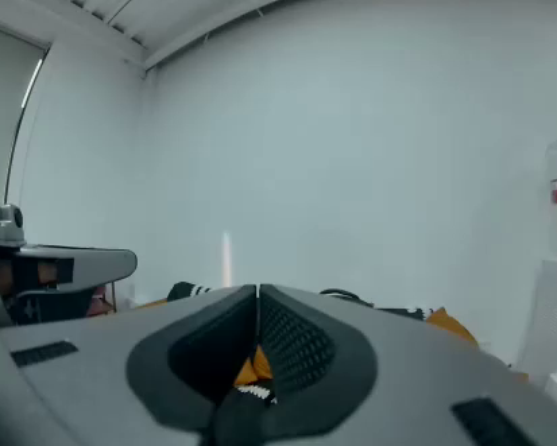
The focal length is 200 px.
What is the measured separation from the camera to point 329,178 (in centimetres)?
102.3

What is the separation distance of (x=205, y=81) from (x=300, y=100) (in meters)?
0.851

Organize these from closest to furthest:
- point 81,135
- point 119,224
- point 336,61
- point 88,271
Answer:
point 88,271
point 336,61
point 81,135
point 119,224

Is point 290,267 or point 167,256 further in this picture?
point 167,256

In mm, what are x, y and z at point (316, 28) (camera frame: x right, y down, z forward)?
(293, -1262, 974)

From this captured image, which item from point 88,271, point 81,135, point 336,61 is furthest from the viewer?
point 81,135

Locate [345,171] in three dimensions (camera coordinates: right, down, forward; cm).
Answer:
(34.5, -25.0, 99.3)

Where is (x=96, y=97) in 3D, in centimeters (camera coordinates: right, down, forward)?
(-154.1, -99.8, 110.5)

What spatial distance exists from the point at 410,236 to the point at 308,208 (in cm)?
51.8

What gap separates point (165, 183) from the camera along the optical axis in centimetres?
144.3

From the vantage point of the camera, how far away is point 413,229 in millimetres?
892

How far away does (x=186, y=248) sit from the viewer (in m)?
1.363

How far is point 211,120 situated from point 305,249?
1.084m

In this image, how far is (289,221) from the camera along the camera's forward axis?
1.108 meters

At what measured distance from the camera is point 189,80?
4.437 ft

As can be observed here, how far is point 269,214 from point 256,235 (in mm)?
138

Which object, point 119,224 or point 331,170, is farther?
point 119,224

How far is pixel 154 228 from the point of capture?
1.489 meters

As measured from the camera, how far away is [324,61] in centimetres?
98.0

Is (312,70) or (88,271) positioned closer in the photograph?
(88,271)

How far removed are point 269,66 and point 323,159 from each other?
0.765 m

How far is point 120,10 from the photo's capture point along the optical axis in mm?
812

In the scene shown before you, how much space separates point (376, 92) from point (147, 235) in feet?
6.311
